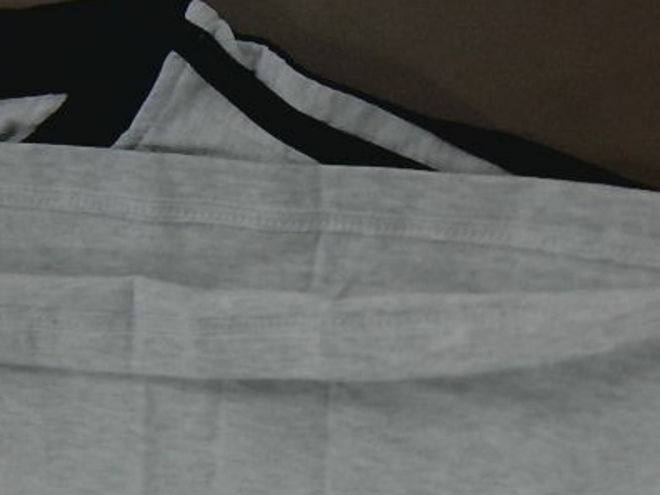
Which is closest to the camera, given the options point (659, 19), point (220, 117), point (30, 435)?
point (659, 19)

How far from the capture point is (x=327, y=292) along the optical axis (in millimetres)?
251

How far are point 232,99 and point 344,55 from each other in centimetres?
3.9

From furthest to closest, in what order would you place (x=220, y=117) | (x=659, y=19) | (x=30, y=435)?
(x=30, y=435) > (x=220, y=117) > (x=659, y=19)

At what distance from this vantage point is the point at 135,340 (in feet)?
0.87

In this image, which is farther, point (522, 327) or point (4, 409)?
point (4, 409)

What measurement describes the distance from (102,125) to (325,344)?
0.10 m

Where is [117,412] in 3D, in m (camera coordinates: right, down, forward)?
(-0.074, 0.058, 0.273)

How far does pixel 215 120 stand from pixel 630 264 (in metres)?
0.14

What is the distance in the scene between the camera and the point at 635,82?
9.13 inches

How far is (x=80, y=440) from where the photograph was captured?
27.6 centimetres

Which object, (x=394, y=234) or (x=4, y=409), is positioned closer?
(x=394, y=234)

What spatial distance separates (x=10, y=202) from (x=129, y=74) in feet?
0.20

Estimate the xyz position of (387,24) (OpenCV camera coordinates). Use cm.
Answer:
(1.8, -7.0, 24.6)

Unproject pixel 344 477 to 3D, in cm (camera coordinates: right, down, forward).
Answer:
(0.5, 7.8, 25.8)

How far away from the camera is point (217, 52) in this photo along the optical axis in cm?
25.5

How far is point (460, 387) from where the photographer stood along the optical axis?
24.6 centimetres

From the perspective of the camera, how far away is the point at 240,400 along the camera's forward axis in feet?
0.86

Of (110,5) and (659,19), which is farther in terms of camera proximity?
(110,5)

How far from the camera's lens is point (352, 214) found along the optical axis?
9.72 inches

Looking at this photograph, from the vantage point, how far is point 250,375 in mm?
260

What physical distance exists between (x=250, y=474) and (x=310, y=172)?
0.11m

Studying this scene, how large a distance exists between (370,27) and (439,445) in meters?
0.14
